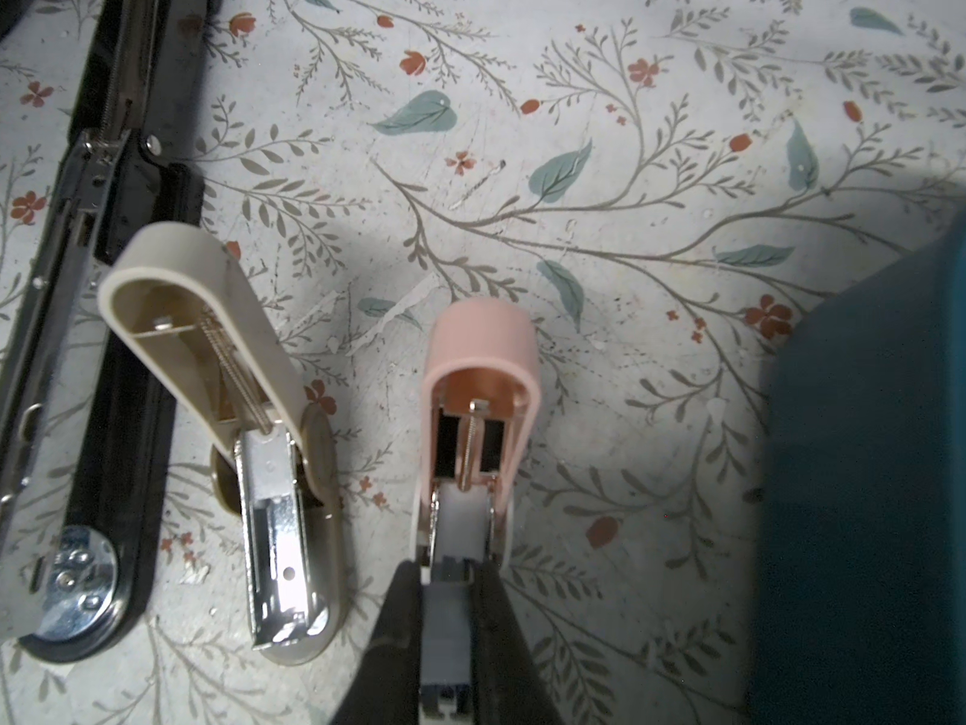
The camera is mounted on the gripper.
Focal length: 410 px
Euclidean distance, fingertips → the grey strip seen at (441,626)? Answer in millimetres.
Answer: 19
